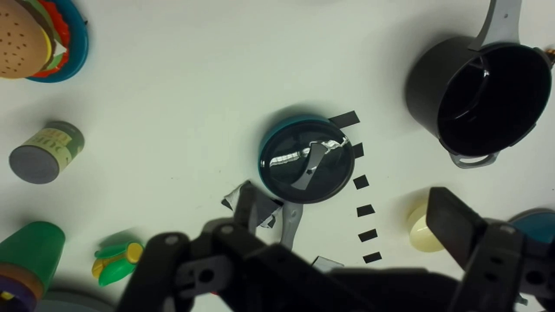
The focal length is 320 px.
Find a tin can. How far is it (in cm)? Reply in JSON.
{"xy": [56, 145], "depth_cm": 32.1}
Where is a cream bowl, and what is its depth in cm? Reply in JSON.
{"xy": [419, 234], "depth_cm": 48.2}
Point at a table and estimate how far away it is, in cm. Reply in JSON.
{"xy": [182, 95], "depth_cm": 35.4}
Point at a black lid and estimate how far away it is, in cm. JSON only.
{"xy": [307, 161], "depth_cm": 36.3}
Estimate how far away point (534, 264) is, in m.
0.111
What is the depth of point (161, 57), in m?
0.333
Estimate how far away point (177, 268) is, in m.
0.097
